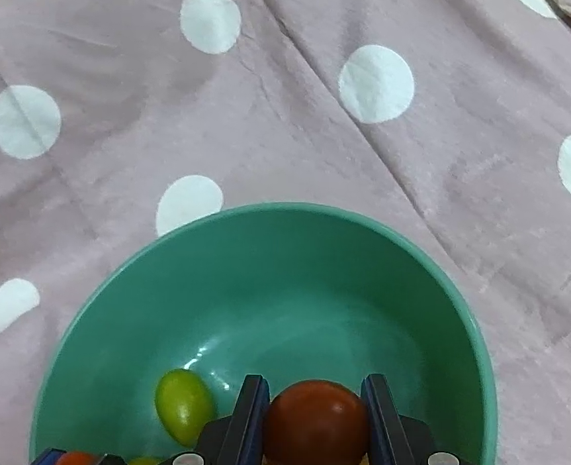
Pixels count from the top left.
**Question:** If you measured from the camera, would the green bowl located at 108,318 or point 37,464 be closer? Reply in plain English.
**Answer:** Between point 37,464 and the green bowl located at 108,318, the nearer to the camera turns out to be point 37,464.

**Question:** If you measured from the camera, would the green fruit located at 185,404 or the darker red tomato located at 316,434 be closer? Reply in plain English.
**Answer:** Between the darker red tomato located at 316,434 and the green fruit located at 185,404, the nearer to the camera turns out to be the darker red tomato.

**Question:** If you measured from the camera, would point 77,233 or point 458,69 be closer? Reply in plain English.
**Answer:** Between point 458,69 and point 77,233, the nearer to the camera turns out to be point 458,69.

